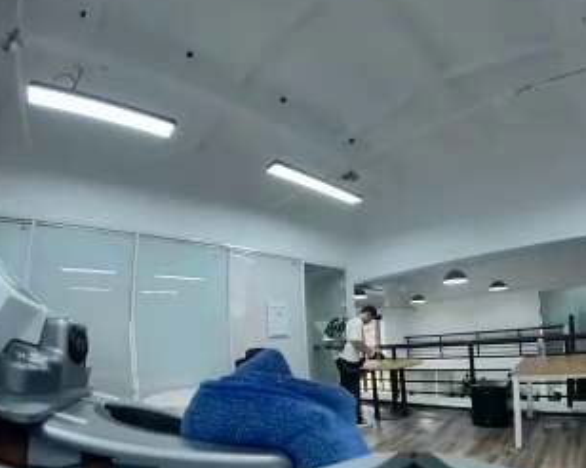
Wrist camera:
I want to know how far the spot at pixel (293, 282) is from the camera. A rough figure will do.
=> 13 feet
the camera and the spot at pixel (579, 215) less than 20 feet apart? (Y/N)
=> Y
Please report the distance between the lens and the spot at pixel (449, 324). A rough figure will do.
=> 19 feet
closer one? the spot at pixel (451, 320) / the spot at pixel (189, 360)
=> the spot at pixel (189, 360)
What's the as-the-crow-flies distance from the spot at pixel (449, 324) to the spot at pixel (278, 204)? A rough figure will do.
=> 16 feet
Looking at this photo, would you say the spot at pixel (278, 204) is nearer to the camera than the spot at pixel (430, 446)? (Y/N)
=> N
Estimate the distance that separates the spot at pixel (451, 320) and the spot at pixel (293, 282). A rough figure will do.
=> 14 feet
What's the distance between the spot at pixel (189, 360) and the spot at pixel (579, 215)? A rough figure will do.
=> 15 feet
